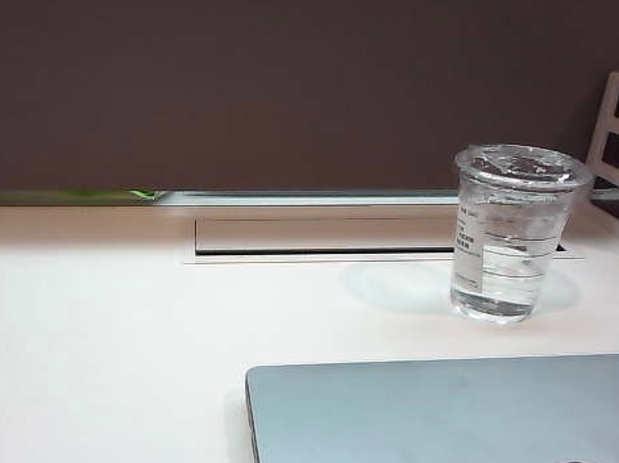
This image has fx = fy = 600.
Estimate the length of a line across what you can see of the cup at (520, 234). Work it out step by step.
True size: about 13.7 cm
Opposite edges: (518, 320), (524, 146)
Size in pixels = sqrt((524 - 518)^2 + (320 - 146)^2) = 174 px
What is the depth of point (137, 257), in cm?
56.5
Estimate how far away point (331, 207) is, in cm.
70.3
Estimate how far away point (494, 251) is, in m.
0.448
